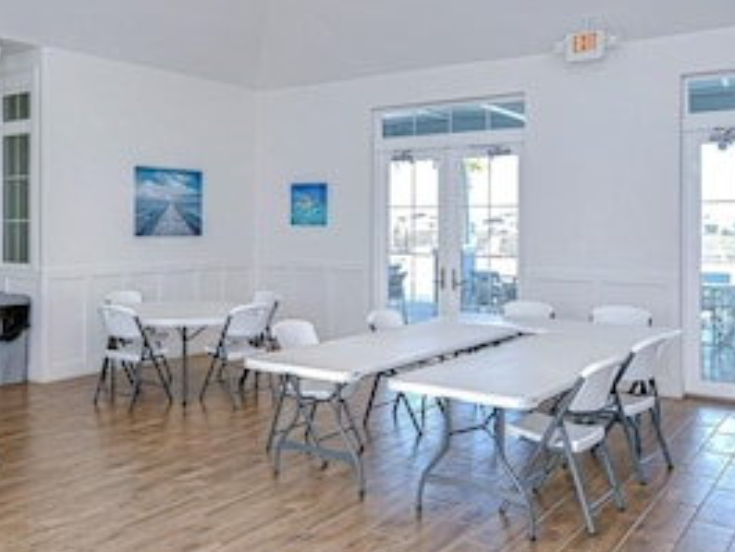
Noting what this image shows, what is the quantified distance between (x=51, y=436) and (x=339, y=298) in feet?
13.1

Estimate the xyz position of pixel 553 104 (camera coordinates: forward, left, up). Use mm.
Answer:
(7398, -1627, 1578)

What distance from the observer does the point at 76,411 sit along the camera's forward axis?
5852 mm

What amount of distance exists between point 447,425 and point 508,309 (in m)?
2.22

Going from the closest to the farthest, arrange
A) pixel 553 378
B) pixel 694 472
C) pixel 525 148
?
pixel 553 378
pixel 694 472
pixel 525 148

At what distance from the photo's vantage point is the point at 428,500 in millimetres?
4358

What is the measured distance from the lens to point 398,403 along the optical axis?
651 centimetres

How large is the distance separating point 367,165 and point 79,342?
3442 mm

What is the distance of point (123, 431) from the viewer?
540cm

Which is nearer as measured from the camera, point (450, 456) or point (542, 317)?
point (450, 456)

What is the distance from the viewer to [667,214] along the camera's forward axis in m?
7.00

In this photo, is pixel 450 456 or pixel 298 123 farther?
pixel 298 123

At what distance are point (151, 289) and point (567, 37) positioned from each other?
455cm

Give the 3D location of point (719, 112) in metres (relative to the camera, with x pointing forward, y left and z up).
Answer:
(6.88, -2.81, 1.37)

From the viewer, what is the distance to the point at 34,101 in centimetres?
669

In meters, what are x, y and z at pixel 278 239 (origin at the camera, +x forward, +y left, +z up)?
(9.03, 1.06, 0.43)

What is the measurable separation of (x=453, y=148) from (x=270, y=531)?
5011 millimetres

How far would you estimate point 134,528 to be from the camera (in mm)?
3756

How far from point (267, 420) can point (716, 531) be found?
2.92 m

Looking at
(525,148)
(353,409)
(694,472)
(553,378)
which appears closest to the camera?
(553,378)

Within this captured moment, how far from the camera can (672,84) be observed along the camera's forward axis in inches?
273

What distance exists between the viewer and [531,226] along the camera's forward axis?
7.58m

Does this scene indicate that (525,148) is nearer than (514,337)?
No
